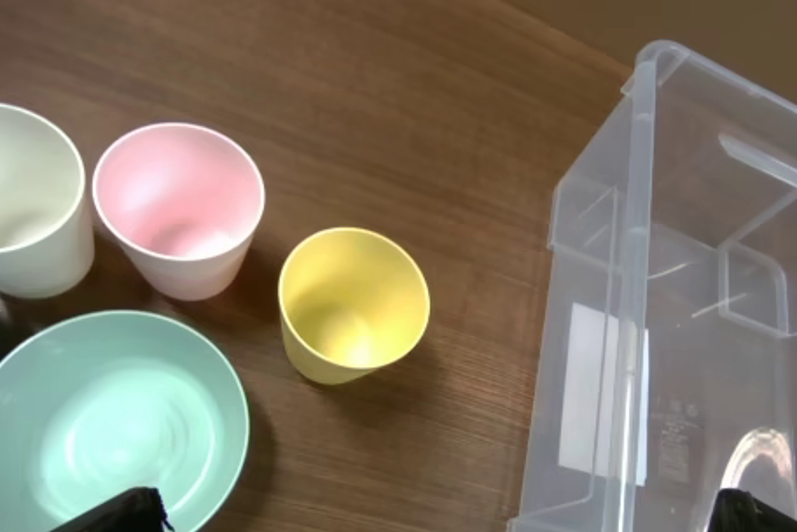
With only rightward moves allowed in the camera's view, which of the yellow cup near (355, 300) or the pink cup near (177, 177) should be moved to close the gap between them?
the pink cup
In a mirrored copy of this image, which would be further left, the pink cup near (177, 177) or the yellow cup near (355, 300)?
the yellow cup
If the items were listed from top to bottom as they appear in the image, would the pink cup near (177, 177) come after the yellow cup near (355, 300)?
no
